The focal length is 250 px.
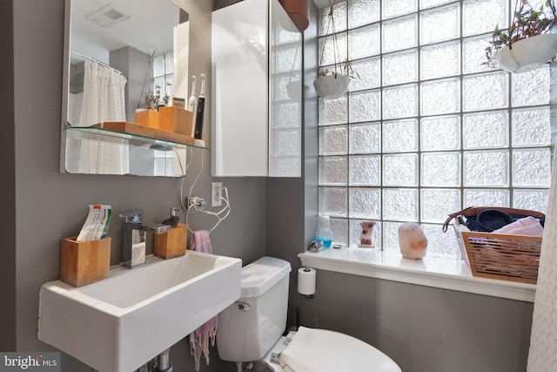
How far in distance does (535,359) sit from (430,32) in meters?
1.57

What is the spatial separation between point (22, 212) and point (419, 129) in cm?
170

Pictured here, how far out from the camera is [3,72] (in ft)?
2.12

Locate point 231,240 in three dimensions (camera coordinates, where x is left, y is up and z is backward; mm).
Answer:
(244, -283, -1322)

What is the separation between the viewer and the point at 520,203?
1.24 m

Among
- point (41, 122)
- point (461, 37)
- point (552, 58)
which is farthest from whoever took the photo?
point (461, 37)

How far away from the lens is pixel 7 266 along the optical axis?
65cm

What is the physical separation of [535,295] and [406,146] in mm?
848

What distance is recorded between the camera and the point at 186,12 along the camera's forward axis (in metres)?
1.06

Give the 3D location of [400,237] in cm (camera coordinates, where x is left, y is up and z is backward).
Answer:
(-66, -28, -135)

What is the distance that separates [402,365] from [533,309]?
61 centimetres

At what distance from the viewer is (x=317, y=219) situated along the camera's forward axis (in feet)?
5.35

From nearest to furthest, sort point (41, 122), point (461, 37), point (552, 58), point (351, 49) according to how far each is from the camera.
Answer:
point (41, 122) < point (552, 58) < point (461, 37) < point (351, 49)

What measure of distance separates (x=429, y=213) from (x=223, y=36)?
1402mm

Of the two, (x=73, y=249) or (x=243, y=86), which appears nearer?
(x=73, y=249)

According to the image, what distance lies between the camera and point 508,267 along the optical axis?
41.1 inches

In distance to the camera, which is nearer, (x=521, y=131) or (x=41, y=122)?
(x=41, y=122)

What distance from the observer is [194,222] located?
3.64 ft

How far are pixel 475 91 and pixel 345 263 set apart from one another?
44.5 inches

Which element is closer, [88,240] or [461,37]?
[88,240]

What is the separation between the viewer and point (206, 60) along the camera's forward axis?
1154mm

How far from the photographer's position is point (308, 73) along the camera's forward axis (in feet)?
5.02

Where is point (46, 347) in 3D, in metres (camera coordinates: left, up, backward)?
(0.64, -0.44, -0.69)
